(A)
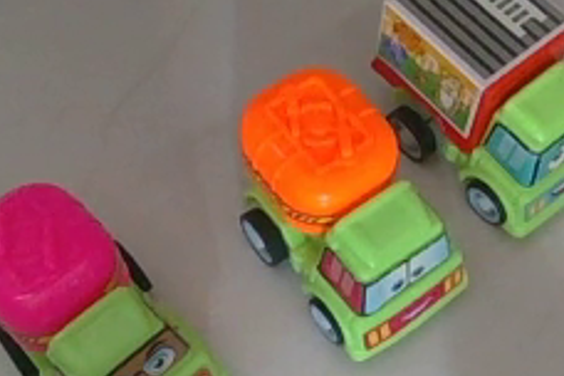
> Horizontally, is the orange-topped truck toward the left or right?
right
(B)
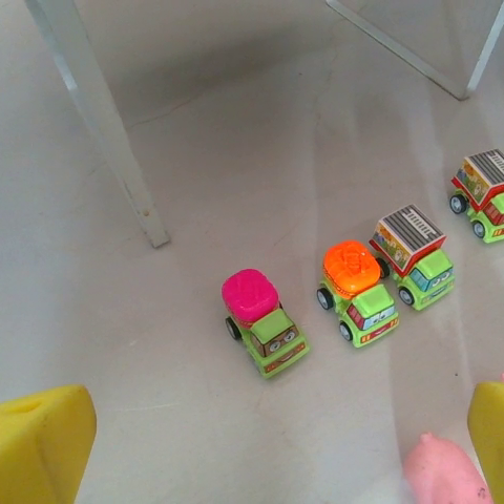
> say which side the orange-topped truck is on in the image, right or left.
right
